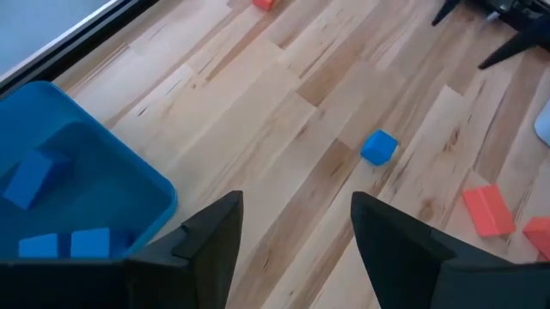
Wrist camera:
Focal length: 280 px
Would `dist(the blue cube near [96, 244]) > dist(the blue block near [381, 144])` evaluate to true, with dist measured from the camera?
Answer:
no
If the blue block near [381, 144] were exchanged with the blue cube near [96, 244], would the blue block near [381, 144] have to travel rightward in the camera's view?
Answer:
no
Which edge of the photo, left or right, is the blue cube near [96, 244] farther from?
Answer:
right
If the camera fired its flash, would the blue cube near [96, 244] catch less of that light than the blue block near [381, 144]?
Answer:
no
